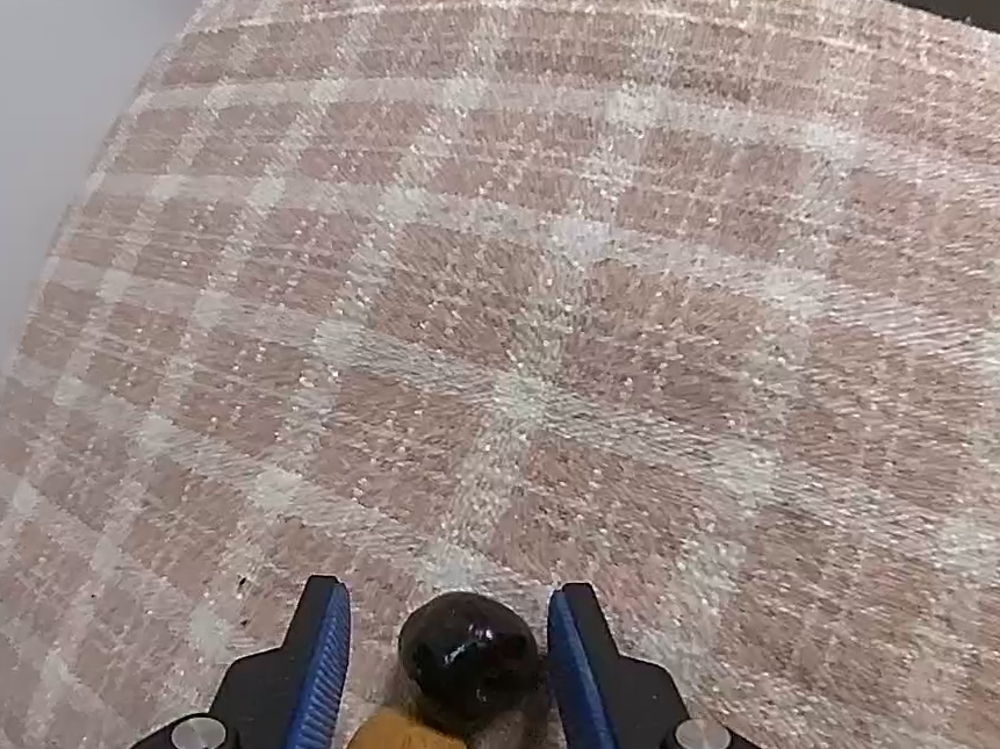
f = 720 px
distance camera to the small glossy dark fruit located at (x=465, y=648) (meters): 0.12
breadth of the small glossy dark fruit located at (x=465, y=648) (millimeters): 23
